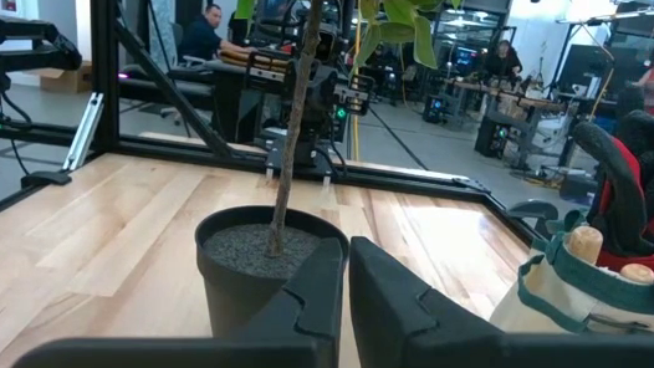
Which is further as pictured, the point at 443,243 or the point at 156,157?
the point at 156,157

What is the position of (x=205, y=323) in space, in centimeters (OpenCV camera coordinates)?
(-10.7, 12.3, 34.7)

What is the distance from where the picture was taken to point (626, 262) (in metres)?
0.280

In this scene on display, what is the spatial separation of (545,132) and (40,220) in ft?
18.162

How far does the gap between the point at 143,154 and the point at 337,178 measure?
1.196 ft

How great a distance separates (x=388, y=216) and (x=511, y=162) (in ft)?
16.438

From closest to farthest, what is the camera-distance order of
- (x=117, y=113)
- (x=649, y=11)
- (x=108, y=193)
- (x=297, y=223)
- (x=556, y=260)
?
(x=556, y=260) < (x=297, y=223) < (x=108, y=193) < (x=117, y=113) < (x=649, y=11)

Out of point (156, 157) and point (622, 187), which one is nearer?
point (622, 187)

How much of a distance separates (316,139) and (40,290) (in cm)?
50.4

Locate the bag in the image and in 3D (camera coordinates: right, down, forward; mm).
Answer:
(609, 301), at (171, 71, 250)

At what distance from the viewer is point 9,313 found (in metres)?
0.315

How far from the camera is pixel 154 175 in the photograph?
0.655 metres

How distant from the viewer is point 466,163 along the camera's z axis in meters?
4.799

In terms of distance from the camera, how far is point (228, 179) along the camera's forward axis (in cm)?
69.3

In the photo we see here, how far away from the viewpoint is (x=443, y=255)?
55.6cm

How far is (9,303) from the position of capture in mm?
326

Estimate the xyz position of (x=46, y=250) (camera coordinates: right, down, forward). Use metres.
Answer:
(-0.294, 0.070, 0.405)

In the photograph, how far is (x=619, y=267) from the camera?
0.279 m
